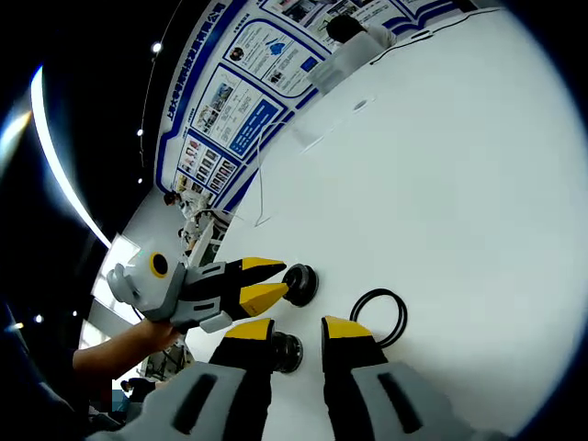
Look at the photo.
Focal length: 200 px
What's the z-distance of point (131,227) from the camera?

320.7 centimeters

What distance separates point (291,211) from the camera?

34.7 centimeters

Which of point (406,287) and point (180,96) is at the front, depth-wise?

point (406,287)

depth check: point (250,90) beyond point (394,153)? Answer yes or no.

yes

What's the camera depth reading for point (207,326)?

15.4 centimeters

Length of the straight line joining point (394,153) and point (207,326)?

27.3 centimeters

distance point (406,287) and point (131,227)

491.5 centimeters

